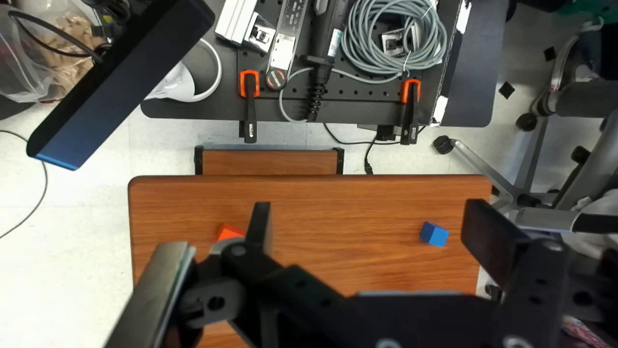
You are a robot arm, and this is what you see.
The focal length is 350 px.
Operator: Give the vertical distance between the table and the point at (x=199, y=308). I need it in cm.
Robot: About 43.9 centimeters.
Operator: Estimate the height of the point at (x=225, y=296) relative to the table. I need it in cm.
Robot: About 43.7 centimeters.
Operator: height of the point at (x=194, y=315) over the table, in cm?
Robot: About 44.0 centimeters.
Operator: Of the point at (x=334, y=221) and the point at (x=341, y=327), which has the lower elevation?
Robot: The point at (x=334, y=221).
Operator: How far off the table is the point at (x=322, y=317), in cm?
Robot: About 46.8 centimeters.
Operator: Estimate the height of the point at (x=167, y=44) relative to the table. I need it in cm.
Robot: About 23.9 centimeters.
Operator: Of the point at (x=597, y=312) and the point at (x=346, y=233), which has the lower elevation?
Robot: The point at (x=346, y=233).
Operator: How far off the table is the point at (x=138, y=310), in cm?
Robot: About 45.3 centimeters.
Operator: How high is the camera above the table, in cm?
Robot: About 53.5 centimeters.
